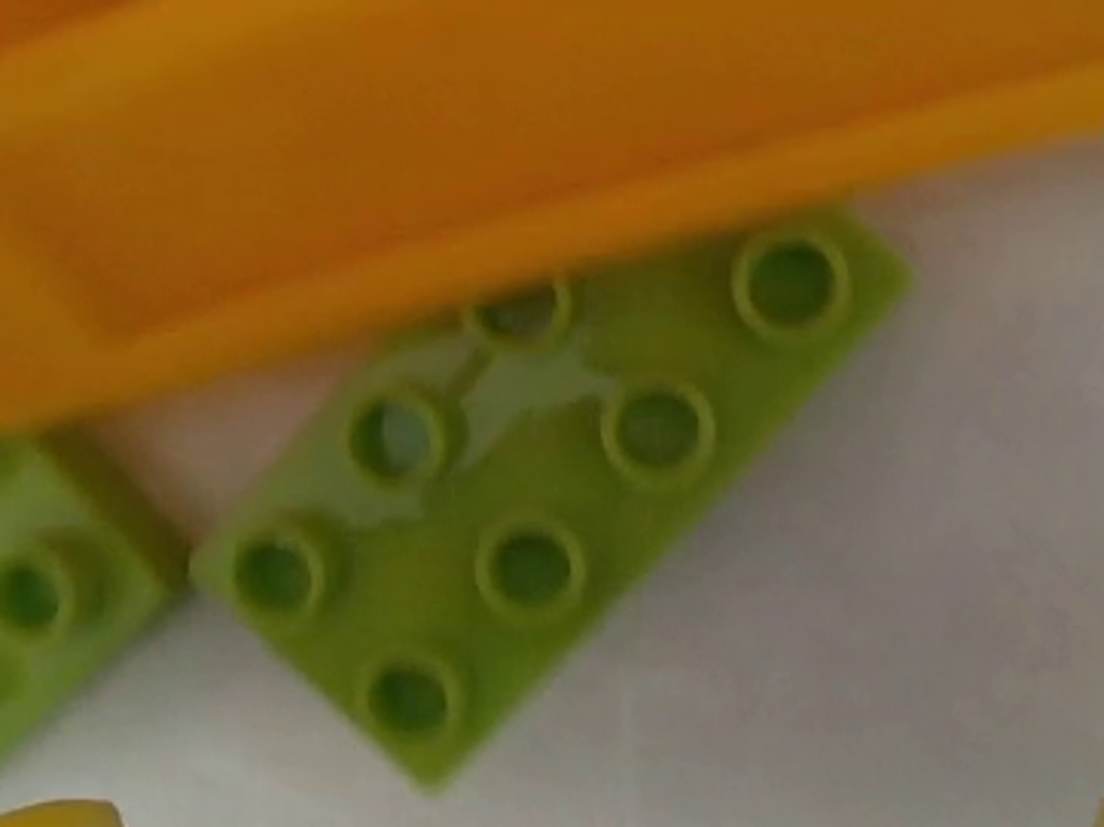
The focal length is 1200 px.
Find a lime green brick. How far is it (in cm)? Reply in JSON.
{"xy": [516, 462], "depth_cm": 10.7}
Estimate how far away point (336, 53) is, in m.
0.072
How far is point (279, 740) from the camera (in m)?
0.120
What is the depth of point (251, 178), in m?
0.077
